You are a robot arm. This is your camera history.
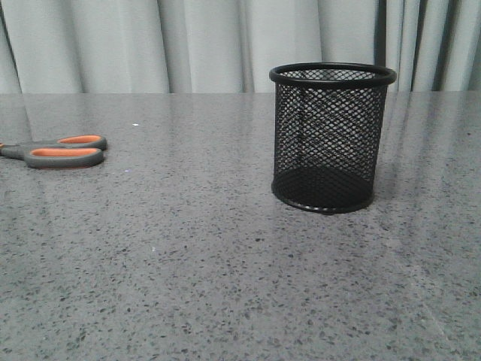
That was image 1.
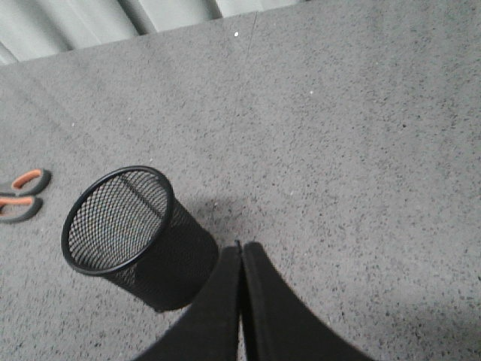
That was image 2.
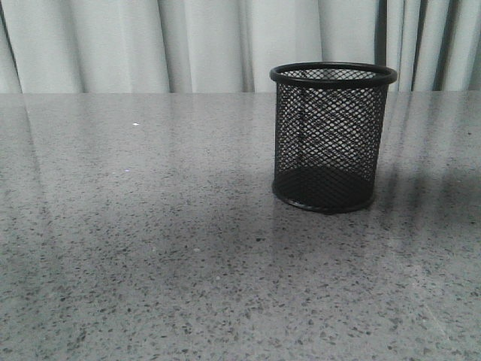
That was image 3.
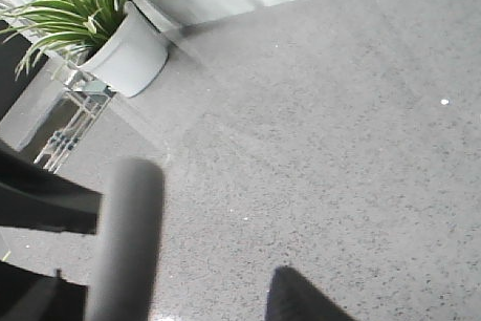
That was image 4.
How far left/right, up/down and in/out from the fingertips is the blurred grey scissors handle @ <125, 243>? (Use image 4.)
0.8 cm left, 3.2 cm up and 2.7 cm back
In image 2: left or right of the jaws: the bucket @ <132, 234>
left
